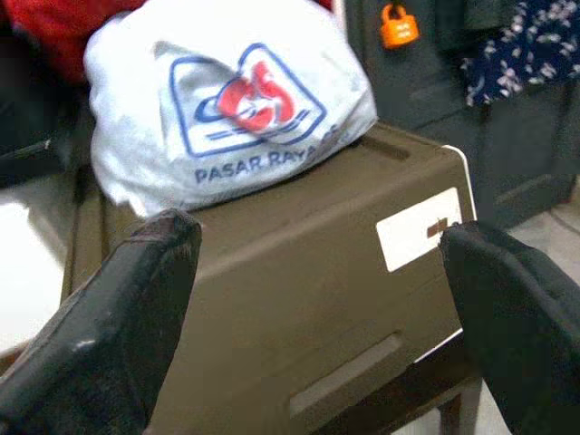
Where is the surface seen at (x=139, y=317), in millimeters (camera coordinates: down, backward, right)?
(17, -62, -25)

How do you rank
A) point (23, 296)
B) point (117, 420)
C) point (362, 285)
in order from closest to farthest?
1. point (117, 420)
2. point (362, 285)
3. point (23, 296)

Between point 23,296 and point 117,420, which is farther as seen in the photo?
point 23,296

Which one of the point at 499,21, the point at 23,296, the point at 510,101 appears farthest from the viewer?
the point at 510,101

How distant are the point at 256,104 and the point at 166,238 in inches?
12.11

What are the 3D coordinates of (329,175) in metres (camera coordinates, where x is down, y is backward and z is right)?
(-0.046, -0.411, 0.045)

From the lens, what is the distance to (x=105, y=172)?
0.451 m

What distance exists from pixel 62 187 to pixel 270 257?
34.0cm

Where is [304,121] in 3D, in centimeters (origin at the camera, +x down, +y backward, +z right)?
(-9.7, -37.7, 1.5)

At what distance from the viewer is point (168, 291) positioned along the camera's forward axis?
0.074 meters

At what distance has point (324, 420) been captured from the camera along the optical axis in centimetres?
36.0

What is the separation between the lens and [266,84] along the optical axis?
0.358 metres

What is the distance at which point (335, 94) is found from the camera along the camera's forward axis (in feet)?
1.318

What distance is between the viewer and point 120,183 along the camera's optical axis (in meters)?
0.427

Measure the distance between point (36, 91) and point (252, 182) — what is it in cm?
24.1

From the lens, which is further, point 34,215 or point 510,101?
point 510,101

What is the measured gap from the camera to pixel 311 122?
15.07 inches

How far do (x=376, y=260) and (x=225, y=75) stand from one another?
227 mm

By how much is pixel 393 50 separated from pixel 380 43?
3.9cm

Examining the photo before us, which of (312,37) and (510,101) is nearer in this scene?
(312,37)

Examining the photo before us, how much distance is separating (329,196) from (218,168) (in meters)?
0.116

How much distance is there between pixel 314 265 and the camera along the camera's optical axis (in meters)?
0.319

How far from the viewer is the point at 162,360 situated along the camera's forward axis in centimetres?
7.4
